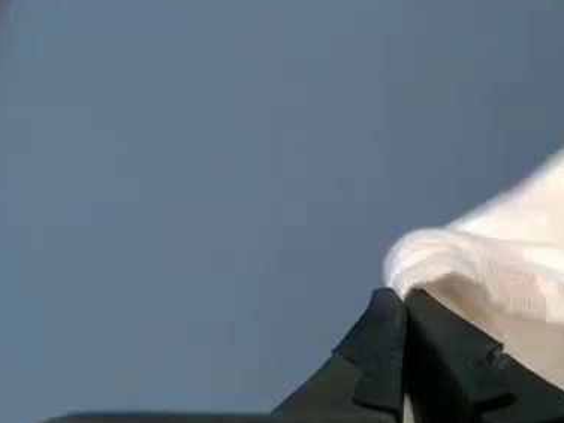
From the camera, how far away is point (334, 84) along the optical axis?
0.295m

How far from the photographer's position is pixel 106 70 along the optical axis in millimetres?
353

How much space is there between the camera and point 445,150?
25.5cm

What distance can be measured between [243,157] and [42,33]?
0.669 feet

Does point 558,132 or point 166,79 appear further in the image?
point 166,79

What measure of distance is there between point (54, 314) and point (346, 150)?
183 mm

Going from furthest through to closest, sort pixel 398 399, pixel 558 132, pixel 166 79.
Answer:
pixel 166 79, pixel 558 132, pixel 398 399

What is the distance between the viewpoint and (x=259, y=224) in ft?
0.880

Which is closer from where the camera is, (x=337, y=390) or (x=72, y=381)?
(x=337, y=390)

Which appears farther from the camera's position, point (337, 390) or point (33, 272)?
point (33, 272)

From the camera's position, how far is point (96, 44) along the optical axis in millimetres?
368

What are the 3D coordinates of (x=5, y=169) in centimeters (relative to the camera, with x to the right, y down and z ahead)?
(-17.3, -2.6, 33.9)

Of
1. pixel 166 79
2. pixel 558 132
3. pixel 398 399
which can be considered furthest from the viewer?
pixel 166 79

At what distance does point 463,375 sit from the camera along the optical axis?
63 millimetres

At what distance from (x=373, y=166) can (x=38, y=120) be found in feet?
0.751

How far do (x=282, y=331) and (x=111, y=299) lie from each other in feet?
0.322

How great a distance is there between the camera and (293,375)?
228mm

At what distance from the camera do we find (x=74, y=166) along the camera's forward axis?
0.324m

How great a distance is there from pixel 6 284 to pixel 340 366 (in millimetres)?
283

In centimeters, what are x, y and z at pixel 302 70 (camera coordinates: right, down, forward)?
(1.4, -8.7, 30.6)

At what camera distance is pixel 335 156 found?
0.273 metres

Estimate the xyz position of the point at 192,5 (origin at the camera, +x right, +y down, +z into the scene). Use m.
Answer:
(-0.061, -0.144, 0.360)

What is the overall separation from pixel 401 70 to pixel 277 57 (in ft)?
0.265
